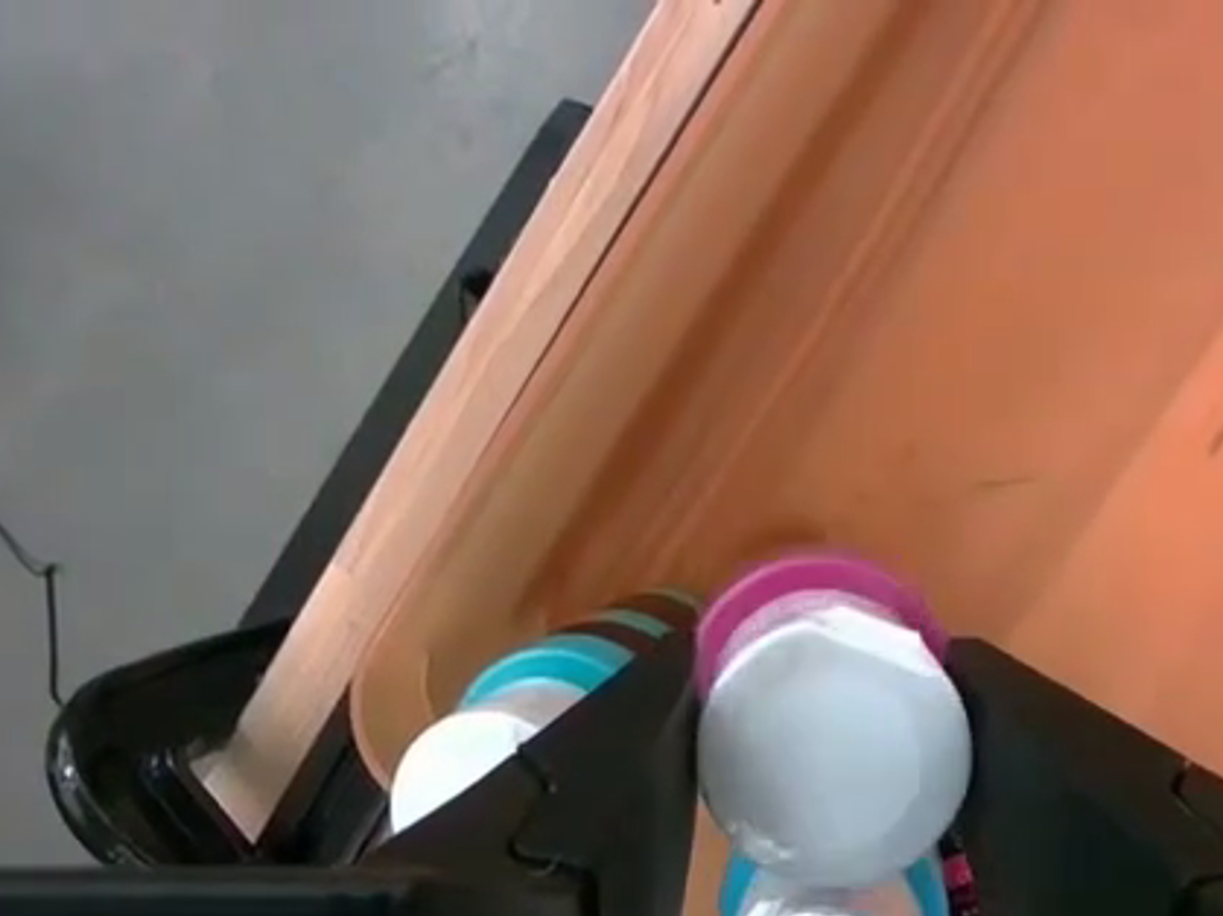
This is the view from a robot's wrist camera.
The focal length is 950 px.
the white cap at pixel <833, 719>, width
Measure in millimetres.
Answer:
Approx. 26 mm.
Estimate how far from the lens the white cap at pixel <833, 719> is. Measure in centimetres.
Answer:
Approx. 9.0 cm.
